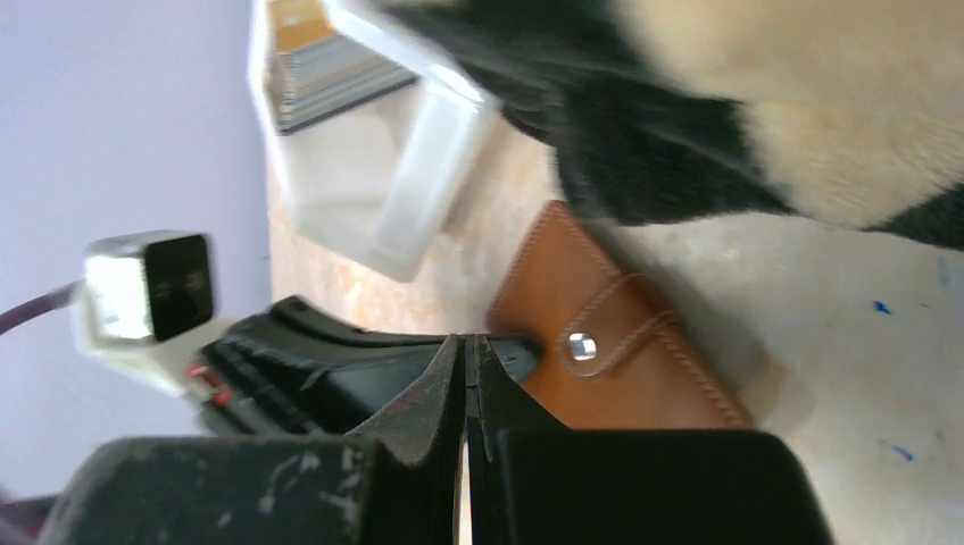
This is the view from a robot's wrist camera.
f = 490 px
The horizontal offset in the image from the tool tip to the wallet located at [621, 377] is 50 mm to the right.
